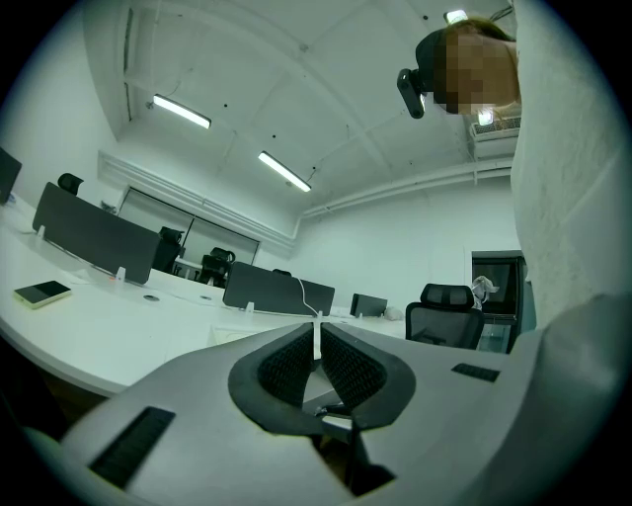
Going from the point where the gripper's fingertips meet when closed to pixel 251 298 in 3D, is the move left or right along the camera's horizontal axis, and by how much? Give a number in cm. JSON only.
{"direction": "left", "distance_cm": 35.8}

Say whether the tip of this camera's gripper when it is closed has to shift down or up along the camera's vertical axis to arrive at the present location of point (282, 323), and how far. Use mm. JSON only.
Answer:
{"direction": "down", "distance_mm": 319}

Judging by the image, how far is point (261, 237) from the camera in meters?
3.734

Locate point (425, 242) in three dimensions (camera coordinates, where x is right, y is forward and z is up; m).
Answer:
(1.723, 2.040, 0.144)

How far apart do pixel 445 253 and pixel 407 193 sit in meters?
1.367

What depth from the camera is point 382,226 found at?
2.664 metres

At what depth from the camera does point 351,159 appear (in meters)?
2.617

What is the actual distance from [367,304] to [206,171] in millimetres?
4081

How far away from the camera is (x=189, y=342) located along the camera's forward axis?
0.277 metres

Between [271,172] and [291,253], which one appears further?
[291,253]

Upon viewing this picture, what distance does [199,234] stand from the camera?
308.5 cm

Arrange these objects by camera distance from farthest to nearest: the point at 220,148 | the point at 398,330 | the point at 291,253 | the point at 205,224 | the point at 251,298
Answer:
1. the point at 291,253
2. the point at 205,224
3. the point at 220,148
4. the point at 398,330
5. the point at 251,298

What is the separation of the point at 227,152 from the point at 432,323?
13.725ft

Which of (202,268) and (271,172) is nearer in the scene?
(202,268)

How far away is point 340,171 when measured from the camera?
297.4cm

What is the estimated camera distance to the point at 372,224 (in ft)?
9.269

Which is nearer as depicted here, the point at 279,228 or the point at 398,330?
the point at 398,330

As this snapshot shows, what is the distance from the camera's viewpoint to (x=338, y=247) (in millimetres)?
3247

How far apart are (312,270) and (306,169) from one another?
2.376 metres

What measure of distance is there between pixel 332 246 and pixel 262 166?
98.14 inches

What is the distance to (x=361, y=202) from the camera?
9.935ft

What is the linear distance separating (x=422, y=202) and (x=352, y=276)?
1.877 metres

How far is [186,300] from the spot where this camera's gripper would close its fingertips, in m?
0.777

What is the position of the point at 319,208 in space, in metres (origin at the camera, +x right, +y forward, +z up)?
(0.094, 3.657, 1.102)

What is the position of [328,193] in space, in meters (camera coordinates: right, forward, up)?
(0.328, 3.720, 1.527)

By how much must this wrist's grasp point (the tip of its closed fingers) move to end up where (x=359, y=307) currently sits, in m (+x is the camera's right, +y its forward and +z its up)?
(0.448, 1.340, -0.527)

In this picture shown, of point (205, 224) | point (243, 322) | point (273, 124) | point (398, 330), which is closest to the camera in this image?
point (243, 322)
